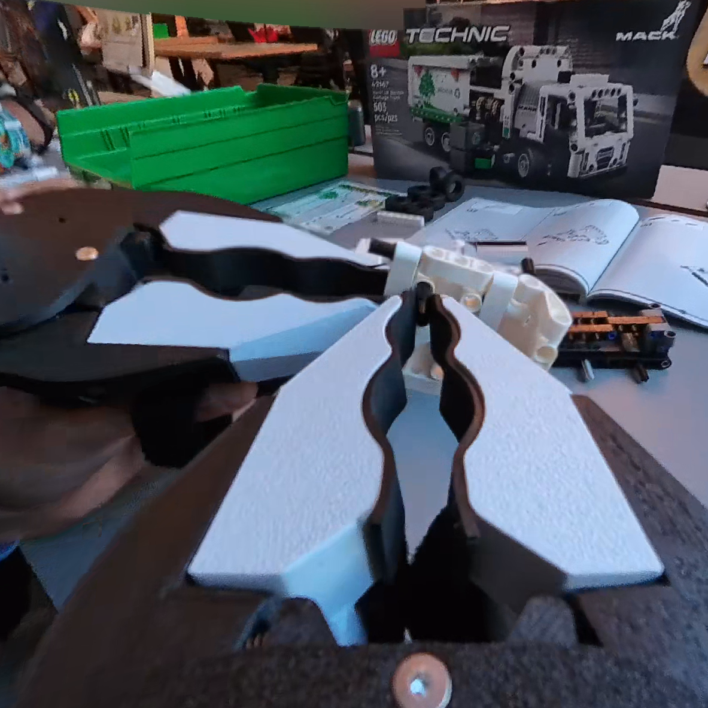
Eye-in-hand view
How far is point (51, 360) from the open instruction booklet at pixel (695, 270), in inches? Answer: I get 16.1 inches.
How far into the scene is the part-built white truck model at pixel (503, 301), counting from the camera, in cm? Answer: The camera is 14.8 centimeters from the part-built white truck model at pixel (503, 301).
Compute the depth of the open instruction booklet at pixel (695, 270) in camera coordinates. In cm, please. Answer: Maybe 34.2 centimeters.
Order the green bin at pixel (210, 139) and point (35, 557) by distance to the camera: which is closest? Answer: Looks like point (35, 557).
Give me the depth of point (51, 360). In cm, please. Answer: I'd say 14.8 centimeters.
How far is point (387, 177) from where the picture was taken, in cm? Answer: Point (387, 177) sits about 65.4 centimeters away.
